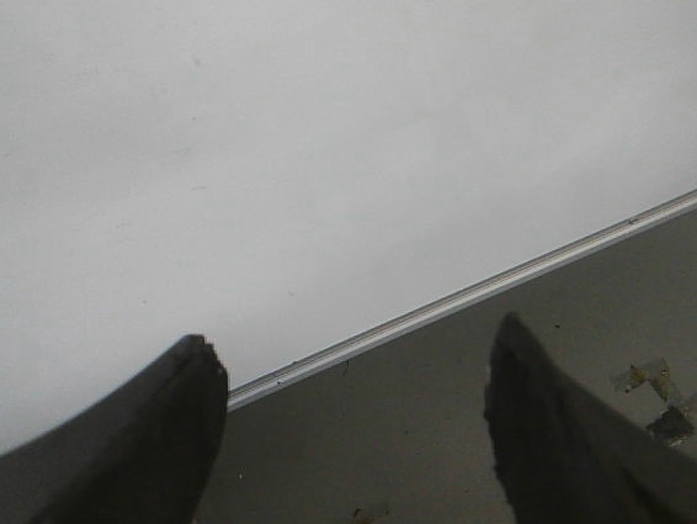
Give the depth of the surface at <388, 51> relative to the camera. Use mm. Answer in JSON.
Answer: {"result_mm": 319}
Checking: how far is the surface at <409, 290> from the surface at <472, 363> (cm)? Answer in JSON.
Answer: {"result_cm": 77.3}
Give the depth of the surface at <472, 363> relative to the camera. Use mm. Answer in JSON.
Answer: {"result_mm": 1156}
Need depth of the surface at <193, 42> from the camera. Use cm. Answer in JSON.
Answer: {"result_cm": 29.2}
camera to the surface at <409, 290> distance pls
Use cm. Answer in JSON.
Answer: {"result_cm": 42.7}
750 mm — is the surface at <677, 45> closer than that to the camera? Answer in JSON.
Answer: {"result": true}
